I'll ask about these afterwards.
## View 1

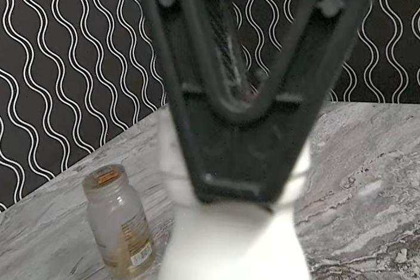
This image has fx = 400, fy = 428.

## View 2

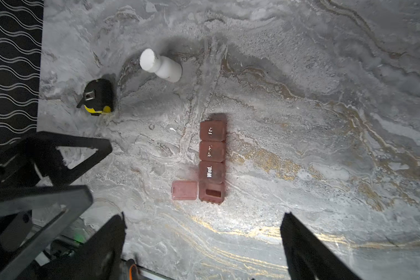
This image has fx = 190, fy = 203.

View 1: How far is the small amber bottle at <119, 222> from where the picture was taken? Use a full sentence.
The range from the camera to the small amber bottle at <119, 222> is 37.1 cm.

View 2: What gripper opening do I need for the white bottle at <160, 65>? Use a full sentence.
The white bottle at <160, 65> is roughly 3.2 cm across.

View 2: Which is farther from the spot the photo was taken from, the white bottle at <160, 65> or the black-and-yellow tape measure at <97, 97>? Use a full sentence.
Of the white bottle at <160, 65> and the black-and-yellow tape measure at <97, 97>, the more remote from the camera is the black-and-yellow tape measure.

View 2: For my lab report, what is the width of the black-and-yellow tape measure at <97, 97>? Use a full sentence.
The width across the black-and-yellow tape measure at <97, 97> works out to 6.8 cm.

